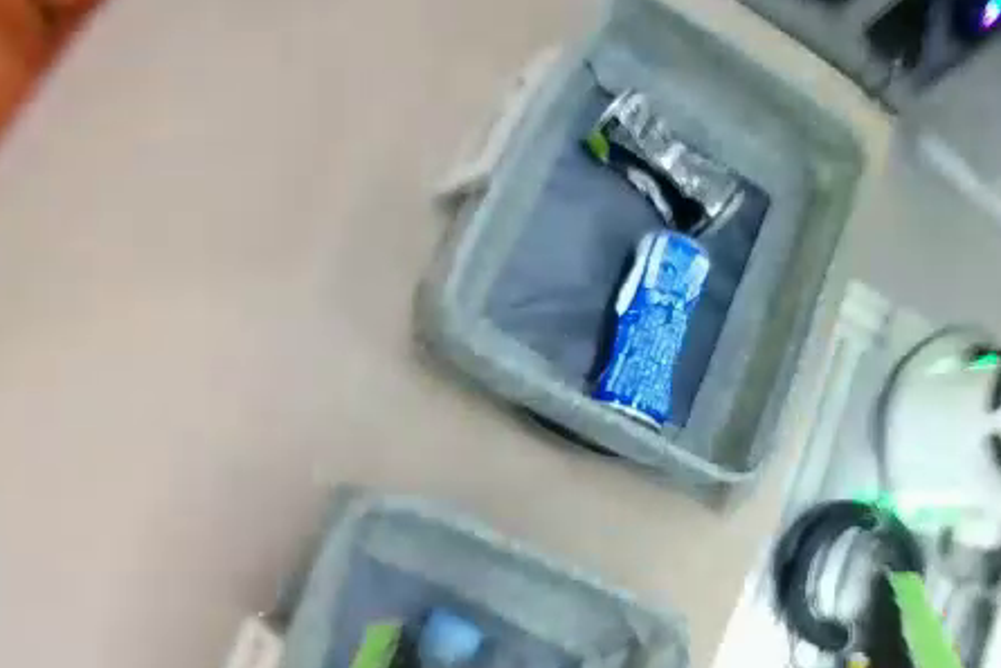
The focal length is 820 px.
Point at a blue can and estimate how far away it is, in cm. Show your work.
Location: (662, 284)
Edge pixels: (618, 316), (685, 334)
Size in the image = √((685 − 618)² + (334 − 316)²) = 69 px
Real size ≈ 4.5 cm
Depth = focal length × real size ÷ size in the image = 820 × 4.5 ÷ 69 = 53.5 cm
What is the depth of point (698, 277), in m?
0.526
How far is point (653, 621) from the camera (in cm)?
45.9
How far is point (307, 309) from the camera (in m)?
0.475
